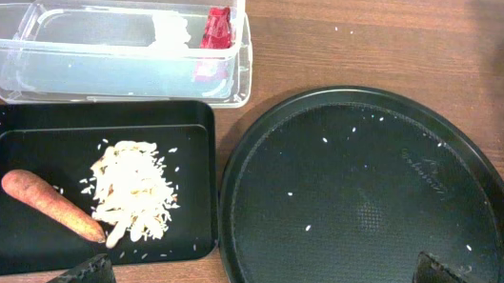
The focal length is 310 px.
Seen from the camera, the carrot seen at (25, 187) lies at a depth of 12.3 inches.
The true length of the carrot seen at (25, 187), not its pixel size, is 4.5 inches.
